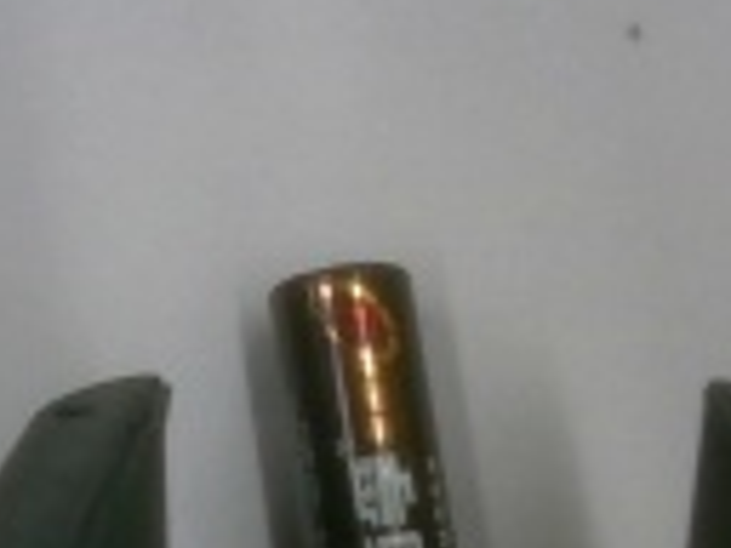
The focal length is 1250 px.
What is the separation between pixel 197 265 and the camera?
128 millimetres

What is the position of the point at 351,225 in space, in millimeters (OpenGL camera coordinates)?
(-2, 5, -131)

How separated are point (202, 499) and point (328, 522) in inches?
0.71

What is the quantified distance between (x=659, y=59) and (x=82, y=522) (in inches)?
3.58

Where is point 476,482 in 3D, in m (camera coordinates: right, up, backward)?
(0.011, -0.021, -0.125)

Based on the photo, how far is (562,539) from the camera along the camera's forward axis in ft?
0.41

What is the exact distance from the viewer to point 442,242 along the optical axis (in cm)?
13.1

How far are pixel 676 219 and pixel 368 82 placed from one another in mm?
36

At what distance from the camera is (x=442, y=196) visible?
13.3 cm

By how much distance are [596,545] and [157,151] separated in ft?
0.20

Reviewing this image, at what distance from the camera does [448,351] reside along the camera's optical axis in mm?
128

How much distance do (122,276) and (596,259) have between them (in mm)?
49

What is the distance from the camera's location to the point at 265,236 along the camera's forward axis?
130 millimetres

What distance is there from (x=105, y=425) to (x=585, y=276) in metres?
0.06

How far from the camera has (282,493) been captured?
12.3cm

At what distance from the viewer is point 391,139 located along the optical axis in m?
0.13

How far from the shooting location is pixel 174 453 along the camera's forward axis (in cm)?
12.3

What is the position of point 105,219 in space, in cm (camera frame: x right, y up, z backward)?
(-2.7, 0.5, -12.9)
